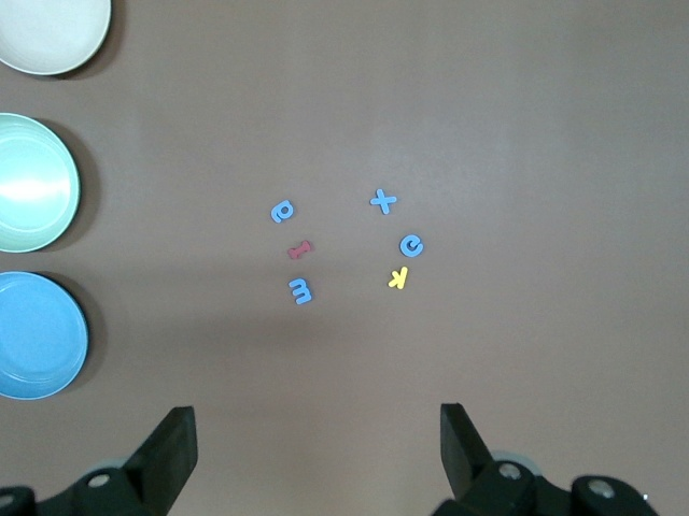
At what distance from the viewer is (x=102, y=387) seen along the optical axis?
64.9 centimetres

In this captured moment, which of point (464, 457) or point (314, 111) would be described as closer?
point (464, 457)

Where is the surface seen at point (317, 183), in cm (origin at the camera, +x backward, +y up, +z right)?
(-61.1, 11.2, -4.4)

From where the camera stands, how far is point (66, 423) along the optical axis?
65.7cm

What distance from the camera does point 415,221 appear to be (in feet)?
2.010

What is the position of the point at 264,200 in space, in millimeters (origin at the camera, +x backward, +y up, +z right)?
(-615, 87, -122)

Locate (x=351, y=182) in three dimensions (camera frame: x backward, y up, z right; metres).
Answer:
(-0.610, 0.113, 0.006)

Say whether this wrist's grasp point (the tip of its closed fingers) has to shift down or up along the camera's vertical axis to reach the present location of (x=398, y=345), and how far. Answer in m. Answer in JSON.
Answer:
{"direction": "down", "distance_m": 0.070}

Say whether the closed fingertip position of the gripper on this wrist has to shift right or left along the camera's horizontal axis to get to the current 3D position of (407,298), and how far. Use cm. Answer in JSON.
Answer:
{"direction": "right", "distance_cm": 10.1}

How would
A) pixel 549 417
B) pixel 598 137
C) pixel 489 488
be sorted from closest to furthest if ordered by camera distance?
pixel 489 488, pixel 598 137, pixel 549 417

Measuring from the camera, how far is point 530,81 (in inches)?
23.09

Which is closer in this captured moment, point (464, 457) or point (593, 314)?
point (464, 457)

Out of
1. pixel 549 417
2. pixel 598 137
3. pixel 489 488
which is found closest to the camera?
pixel 489 488

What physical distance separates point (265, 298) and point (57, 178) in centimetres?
35.1

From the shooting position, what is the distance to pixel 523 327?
622mm

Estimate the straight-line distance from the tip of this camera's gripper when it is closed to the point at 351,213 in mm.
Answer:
469

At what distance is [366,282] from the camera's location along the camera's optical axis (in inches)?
24.56

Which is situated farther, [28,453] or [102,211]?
[28,453]

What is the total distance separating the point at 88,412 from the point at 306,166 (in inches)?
20.39

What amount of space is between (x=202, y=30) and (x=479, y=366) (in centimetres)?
63.8

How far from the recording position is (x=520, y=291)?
617mm

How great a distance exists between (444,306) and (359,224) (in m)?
0.177

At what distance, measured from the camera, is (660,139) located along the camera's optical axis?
59.0cm

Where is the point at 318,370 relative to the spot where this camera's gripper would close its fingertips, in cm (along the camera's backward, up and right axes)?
(-47.4, -11.0, -3.4)

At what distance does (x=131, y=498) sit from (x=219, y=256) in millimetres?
551

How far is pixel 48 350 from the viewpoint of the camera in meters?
0.638

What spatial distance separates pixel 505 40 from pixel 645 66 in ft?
0.654
